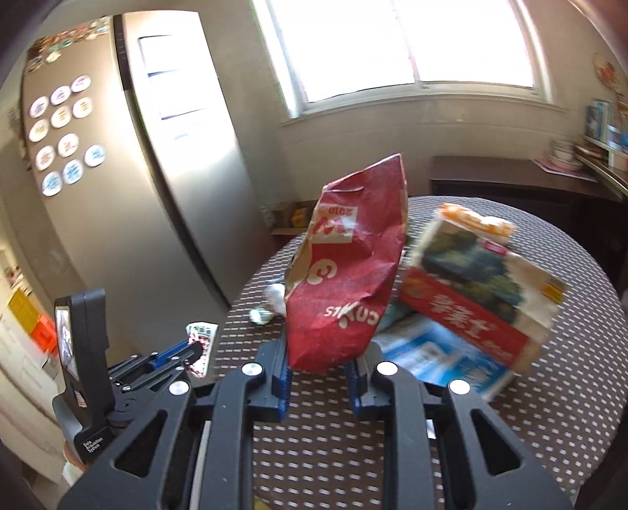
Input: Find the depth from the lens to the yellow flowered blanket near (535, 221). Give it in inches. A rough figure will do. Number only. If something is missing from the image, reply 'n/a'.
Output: n/a
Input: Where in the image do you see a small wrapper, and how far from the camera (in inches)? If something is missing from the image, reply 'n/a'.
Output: (200, 334), 10 inches
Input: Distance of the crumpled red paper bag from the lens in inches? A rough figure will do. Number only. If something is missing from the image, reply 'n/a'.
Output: 4
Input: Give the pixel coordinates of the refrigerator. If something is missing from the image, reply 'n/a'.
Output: (177, 196)
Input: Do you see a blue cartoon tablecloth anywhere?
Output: No
